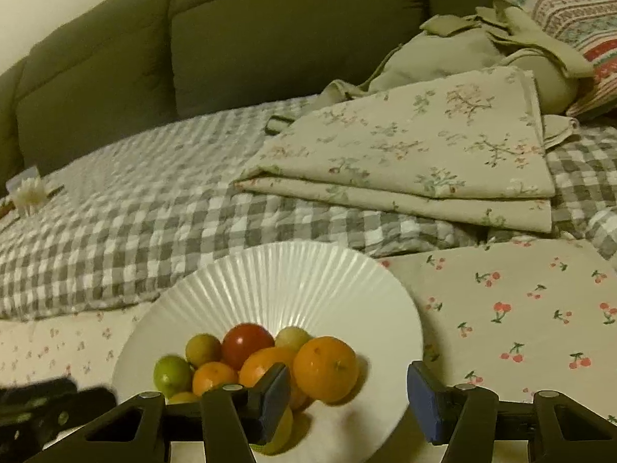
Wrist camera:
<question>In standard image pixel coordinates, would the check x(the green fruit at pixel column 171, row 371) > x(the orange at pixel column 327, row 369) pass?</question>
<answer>no</answer>
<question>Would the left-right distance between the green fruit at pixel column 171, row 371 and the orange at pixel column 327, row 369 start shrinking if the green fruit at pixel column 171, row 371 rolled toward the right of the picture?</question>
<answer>yes</answer>
